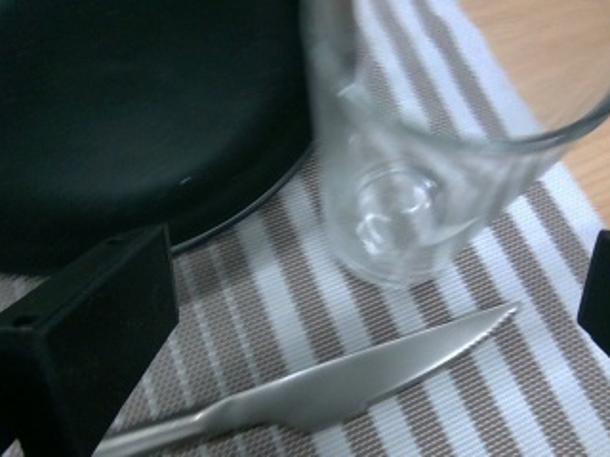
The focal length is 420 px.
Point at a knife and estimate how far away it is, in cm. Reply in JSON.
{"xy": [336, 387], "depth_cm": 15.2}
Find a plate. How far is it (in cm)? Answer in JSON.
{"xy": [98, 115], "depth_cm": 18.8}
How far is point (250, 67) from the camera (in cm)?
19.7
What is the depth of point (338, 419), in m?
0.15
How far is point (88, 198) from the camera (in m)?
0.17
